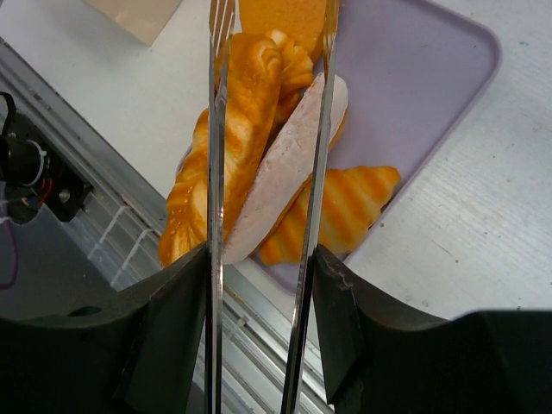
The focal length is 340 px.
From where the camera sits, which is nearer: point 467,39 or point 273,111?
point 273,111

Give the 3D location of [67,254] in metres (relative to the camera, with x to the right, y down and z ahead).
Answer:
(-0.298, 0.060, 0.478)

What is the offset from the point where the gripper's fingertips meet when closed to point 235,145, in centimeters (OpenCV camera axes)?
(-2.5, -6.8, 11.0)

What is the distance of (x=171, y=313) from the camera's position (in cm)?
8.9

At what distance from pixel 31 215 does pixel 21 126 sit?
141 millimetres

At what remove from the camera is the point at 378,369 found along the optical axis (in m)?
0.059

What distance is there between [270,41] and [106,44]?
0.333 m

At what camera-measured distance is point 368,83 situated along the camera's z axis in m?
0.339

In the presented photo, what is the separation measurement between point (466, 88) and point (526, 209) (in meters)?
0.121

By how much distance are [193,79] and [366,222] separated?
0.277 m

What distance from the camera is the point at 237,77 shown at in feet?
0.859

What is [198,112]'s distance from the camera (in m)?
0.412

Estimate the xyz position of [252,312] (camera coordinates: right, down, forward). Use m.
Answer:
(-0.027, 0.113, 0.381)

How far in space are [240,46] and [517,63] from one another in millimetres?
245

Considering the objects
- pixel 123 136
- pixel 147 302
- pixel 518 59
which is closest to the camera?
pixel 147 302

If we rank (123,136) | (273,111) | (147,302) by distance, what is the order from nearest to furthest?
(147,302)
(273,111)
(123,136)

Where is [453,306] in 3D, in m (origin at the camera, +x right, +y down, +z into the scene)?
(0.162, 0.086, 0.306)

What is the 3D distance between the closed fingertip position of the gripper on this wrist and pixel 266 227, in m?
0.166

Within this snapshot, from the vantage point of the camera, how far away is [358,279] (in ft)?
0.330

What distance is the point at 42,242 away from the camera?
1.627 feet

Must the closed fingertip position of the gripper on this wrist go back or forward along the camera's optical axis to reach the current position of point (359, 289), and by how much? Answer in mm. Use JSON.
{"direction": "back", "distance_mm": 57}

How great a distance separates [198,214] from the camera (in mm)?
276

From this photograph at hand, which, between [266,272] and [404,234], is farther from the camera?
[266,272]

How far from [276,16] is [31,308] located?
524mm

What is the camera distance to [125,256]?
1.456ft

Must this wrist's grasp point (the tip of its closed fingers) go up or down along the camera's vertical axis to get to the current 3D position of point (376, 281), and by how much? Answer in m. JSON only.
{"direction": "down", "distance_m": 0.052}

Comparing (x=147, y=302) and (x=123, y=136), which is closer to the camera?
(x=147, y=302)
